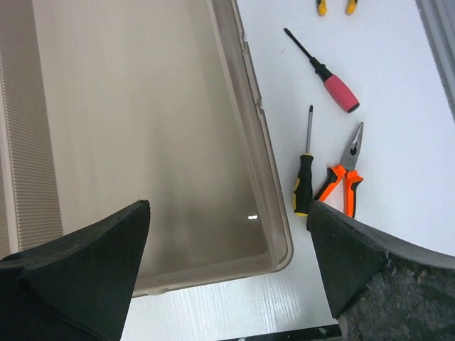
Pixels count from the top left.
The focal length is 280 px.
Cropping in from just one edge, from which edge, top or bottom, would the red-handled screwdriver at column 338, row 90 survive longer than the black-and-yellow screwdriver at column 302, row 197? Format: JSON
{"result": "bottom"}
After a vertical flip (top swapped with bottom), which half of the image would the black-and-yellow screwdriver at column 302, row 197 be in, right or left? Format: JSON
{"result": "right"}
To grab the black-and-yellow screwdriver at column 302, row 197, should the gripper move toward the left or right side of the image? Format: JSON
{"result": "right"}
If I push the red-handled screwdriver at column 338, row 90 from its left side, will it move away from the centre or toward the centre of the photo? Format: JSON
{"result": "away from the centre"}
Because of the red-handled screwdriver at column 338, row 90, which side of the frame is the safe lane, left or right? Format: JSON
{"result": "left"}
